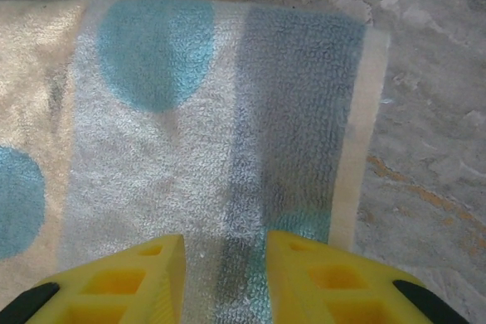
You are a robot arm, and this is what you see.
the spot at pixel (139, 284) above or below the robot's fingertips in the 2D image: below
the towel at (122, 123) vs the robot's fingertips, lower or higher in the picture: higher
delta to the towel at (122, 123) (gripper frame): 3.7 centimeters to the left / 2.2 centimeters up / 3.8 centimeters forward
